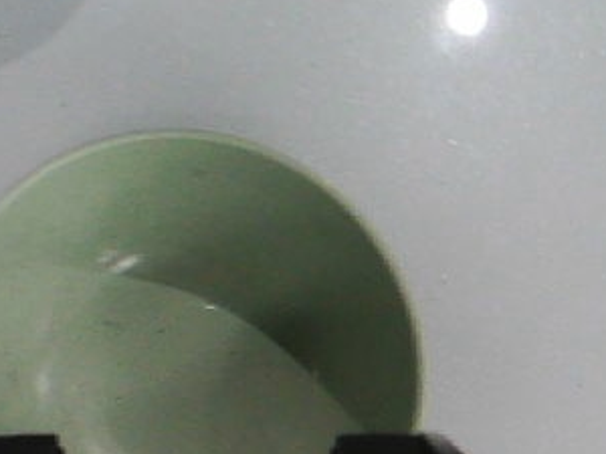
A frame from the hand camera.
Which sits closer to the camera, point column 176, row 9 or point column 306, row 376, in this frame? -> Point column 306, row 376.
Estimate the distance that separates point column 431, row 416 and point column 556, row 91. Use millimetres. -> Approximately 125 mm.
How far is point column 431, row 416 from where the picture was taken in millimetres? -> Approximately 329 mm.
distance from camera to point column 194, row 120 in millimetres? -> Approximately 352 mm.
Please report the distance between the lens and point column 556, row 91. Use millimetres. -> Approximately 367 mm.
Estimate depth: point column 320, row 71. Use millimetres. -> Approximately 362 mm.
